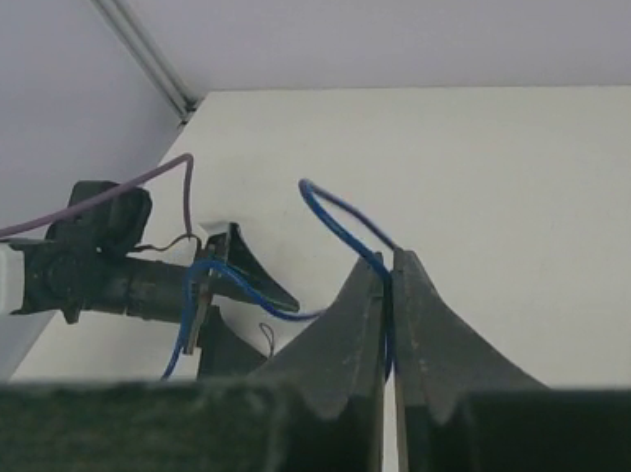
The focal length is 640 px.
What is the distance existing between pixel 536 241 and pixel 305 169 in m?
0.327

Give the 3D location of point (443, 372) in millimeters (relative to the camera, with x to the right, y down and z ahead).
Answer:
(16, 17, 79)

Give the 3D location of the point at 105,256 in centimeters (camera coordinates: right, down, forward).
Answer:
(-18.2, 1.7, 59.0)

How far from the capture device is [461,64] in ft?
2.583

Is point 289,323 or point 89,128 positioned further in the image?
point 89,128

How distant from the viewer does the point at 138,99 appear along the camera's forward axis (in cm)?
101.8

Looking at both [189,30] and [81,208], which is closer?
[81,208]

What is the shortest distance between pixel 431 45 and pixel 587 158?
0.244 m

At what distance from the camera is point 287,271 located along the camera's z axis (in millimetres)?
739

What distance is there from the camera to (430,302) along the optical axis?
109 mm

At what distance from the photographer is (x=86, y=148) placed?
0.953 meters

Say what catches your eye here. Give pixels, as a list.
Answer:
- thin blue cable [323, 212]

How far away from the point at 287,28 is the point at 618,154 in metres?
0.462

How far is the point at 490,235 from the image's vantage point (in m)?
0.656

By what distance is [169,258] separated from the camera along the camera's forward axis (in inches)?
32.88

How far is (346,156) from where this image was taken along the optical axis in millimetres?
821

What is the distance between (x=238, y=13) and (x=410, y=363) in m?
0.859

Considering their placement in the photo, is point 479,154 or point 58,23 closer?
point 479,154
